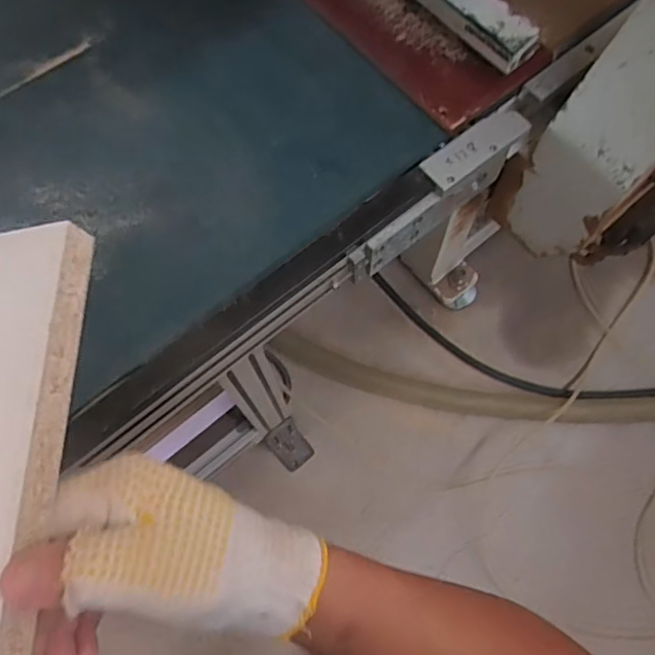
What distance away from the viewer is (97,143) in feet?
2.853

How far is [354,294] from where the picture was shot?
1.541 meters

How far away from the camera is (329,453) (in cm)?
142.4

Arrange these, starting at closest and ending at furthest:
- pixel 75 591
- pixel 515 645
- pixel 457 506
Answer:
pixel 75 591
pixel 515 645
pixel 457 506

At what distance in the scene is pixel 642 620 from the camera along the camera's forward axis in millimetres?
1349

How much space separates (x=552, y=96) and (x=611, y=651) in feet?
4.239

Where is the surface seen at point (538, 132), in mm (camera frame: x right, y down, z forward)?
(339, -313, 925)

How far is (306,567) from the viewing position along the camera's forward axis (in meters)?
0.293

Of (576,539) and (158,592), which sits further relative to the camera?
(576,539)

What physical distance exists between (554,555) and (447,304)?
2.239ft

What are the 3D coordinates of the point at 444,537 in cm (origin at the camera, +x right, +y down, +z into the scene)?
(27.9, 49.8, 135.5)

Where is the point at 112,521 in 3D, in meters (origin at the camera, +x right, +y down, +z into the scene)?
(-0.096, 0.087, 0.263)

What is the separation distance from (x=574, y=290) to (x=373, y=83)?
0.892m

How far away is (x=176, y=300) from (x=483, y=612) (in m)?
0.585

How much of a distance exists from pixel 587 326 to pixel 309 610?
1403mm

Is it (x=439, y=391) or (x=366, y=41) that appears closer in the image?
(x=366, y=41)

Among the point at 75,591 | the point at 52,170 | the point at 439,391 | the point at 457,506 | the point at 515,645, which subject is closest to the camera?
the point at 75,591

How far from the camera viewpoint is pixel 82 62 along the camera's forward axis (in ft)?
3.011

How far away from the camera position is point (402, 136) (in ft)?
2.811

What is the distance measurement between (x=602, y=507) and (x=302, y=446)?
2.483 feet

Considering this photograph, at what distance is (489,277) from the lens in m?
1.524

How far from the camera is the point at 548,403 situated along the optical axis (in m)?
1.407

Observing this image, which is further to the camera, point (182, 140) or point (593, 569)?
point (593, 569)
